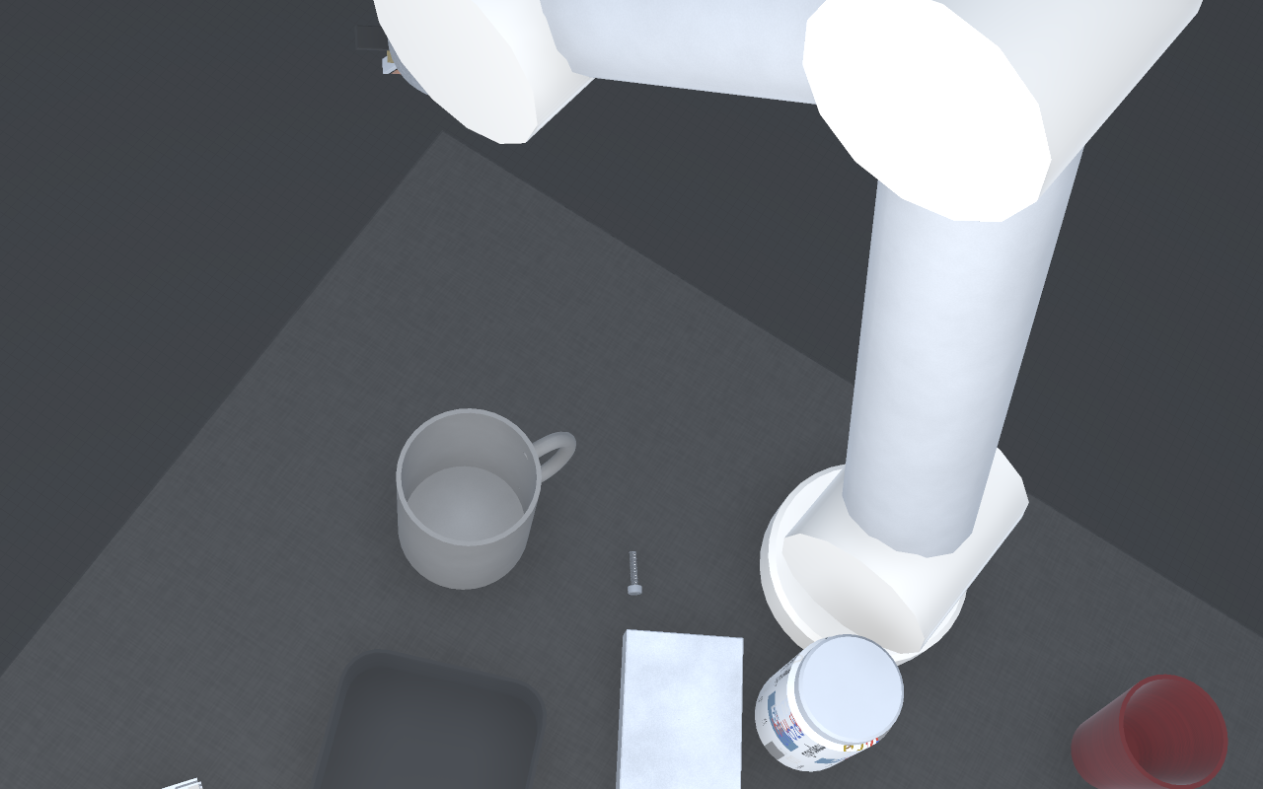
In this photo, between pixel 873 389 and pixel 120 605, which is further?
pixel 120 605

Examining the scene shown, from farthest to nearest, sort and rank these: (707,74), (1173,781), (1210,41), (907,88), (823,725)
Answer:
1. (1210,41)
2. (1173,781)
3. (823,725)
4. (707,74)
5. (907,88)

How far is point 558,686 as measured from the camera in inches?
38.49

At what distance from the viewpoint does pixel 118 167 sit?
1.96 meters

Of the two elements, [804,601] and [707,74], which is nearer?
[707,74]

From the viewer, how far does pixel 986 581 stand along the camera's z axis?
3.428ft

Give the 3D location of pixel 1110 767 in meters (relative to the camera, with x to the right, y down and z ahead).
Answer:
(0.305, 0.238, 0.947)

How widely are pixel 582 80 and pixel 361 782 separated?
0.48m

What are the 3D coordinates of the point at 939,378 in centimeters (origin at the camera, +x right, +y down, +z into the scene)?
(14.6, -0.8, 70.6)

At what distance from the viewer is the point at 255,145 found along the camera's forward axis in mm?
1993

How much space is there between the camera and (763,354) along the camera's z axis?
1086mm

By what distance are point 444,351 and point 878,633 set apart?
14.19 inches

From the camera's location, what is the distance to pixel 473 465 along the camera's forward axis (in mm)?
1016

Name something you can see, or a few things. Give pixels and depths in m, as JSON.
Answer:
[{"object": "bolt", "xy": [633, 576], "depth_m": 1.005}, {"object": "cup", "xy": [1155, 737], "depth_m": 0.991}]

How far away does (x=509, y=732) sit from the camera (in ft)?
3.15

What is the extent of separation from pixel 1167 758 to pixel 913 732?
0.540 ft

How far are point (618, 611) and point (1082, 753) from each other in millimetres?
321

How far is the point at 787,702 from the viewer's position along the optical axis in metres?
0.90
